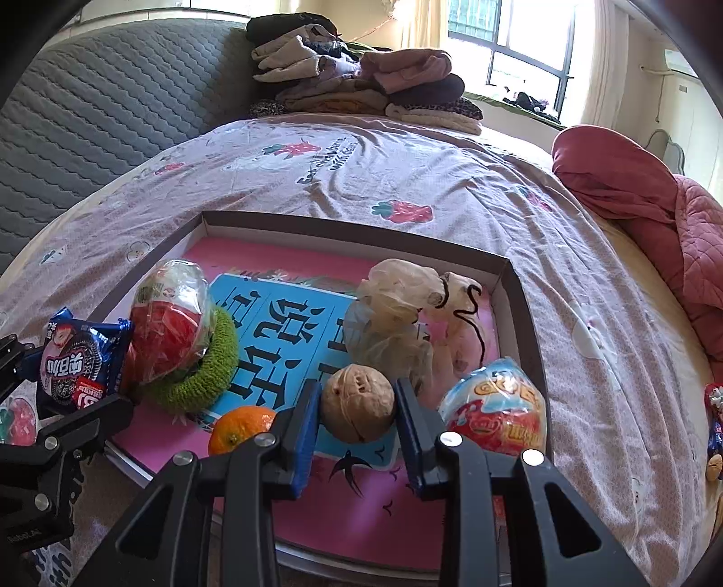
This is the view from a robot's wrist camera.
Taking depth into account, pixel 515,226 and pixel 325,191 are 25.2 centimeters apart.
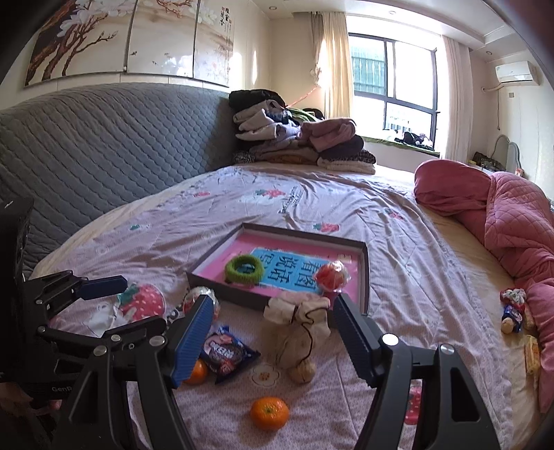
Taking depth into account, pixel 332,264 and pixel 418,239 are 37.0 centimeters apart.
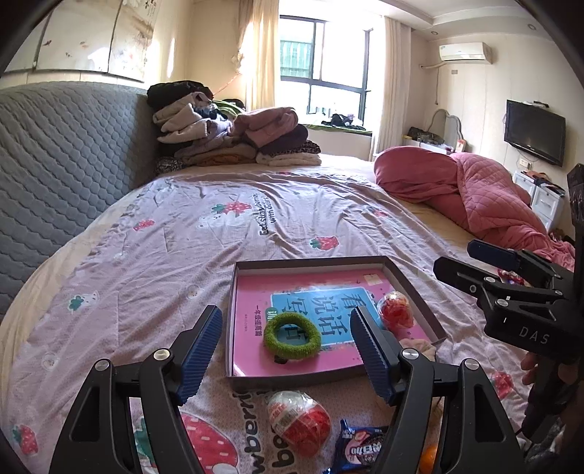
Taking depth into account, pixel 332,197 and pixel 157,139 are 104.2 centimeters apart.
